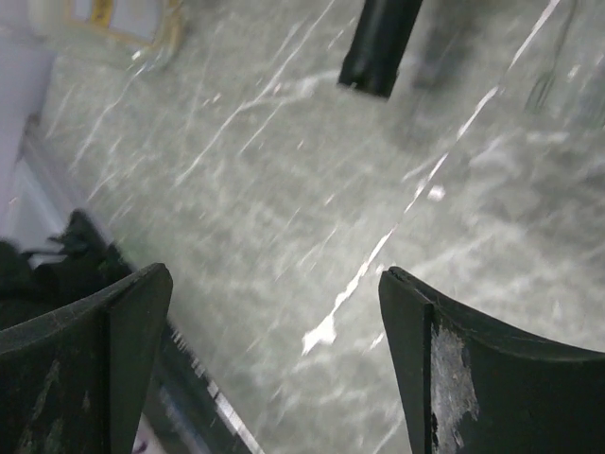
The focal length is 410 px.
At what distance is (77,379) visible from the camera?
8.5cm

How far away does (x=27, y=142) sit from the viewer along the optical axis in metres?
0.581

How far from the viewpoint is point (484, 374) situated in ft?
0.234

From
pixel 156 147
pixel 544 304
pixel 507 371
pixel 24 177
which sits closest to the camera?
pixel 507 371

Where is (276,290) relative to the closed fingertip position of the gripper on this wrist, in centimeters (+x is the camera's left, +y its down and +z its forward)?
(1.0, 3.2, 17.1)

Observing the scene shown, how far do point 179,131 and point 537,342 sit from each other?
359 mm

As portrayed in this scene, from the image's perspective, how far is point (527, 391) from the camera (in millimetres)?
59

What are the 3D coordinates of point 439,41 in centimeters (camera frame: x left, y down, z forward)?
(-7.9, -10.7, 23.7)

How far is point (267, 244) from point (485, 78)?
0.613 feet

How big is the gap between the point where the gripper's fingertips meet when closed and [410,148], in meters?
0.143

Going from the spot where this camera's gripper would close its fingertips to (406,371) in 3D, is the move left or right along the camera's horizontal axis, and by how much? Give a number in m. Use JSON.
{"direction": "right", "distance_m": 0.040}

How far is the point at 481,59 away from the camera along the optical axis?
0.225m

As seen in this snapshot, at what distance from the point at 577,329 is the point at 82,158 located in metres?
0.517

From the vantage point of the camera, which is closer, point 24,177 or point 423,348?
point 423,348

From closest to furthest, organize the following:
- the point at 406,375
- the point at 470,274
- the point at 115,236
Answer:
1. the point at 406,375
2. the point at 470,274
3. the point at 115,236

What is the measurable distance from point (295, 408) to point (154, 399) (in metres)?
0.185

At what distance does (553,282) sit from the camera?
0.211 meters

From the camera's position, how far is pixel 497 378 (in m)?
0.067

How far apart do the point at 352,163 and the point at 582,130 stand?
4.99 inches

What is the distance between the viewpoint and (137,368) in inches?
4.63

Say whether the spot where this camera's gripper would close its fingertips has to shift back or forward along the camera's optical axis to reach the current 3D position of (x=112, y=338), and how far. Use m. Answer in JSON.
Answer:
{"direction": "back", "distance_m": 0.047}

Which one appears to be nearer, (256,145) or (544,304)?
(544,304)

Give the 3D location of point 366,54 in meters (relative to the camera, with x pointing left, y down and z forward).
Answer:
(-0.032, -0.086, 0.204)

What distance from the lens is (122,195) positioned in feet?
1.461

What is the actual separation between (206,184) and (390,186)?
0.571 feet

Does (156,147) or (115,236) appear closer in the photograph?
(156,147)

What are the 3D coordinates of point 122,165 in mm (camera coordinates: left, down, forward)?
(198, -67, 442)
